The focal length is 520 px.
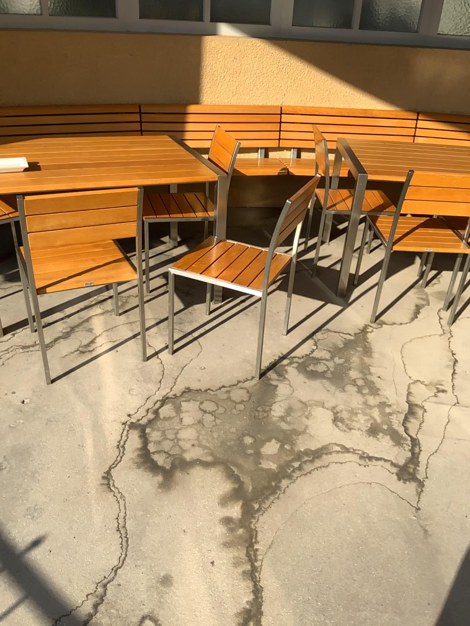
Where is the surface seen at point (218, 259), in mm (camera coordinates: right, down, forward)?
(-84, -242, 2439)

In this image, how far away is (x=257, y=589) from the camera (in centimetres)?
154

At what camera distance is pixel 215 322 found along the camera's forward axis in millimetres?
2785

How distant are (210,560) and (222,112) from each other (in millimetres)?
3327

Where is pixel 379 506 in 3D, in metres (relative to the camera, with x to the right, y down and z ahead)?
(0.50, 0.68, 1.82)

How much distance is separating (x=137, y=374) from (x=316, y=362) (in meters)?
0.86

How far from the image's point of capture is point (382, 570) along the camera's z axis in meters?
1.61

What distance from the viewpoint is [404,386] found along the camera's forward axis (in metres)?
2.42

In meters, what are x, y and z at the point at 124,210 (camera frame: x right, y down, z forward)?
(-0.43, -0.39, 2.03)

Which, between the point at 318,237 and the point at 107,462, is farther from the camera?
the point at 318,237

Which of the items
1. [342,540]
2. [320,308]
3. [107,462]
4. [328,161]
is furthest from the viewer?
[328,161]

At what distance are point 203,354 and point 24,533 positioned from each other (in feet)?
3.73

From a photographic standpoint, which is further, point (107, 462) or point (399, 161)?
point (399, 161)

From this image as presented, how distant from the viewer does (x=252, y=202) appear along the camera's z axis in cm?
429

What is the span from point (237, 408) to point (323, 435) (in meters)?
0.38

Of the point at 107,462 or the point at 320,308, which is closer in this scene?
the point at 107,462

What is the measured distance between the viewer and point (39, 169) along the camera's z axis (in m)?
2.52

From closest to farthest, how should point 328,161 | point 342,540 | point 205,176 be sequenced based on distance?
point 342,540
point 205,176
point 328,161

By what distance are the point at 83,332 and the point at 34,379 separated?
0.39 m

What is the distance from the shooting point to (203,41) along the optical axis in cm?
381

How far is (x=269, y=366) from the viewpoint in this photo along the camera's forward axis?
2.50 metres

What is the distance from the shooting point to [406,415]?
88.3 inches

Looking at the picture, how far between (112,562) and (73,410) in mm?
726
